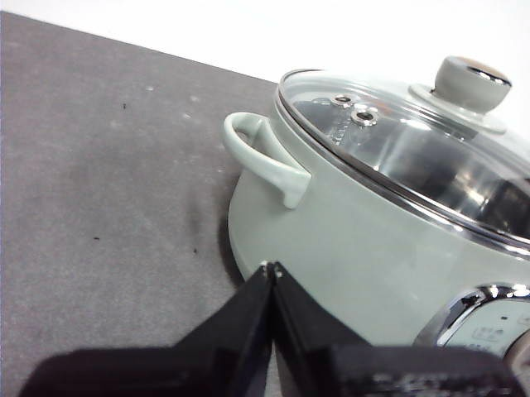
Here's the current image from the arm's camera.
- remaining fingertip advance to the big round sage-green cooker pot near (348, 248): 6.0cm.
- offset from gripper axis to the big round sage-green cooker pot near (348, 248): Right 4.0cm / down 2.1cm.
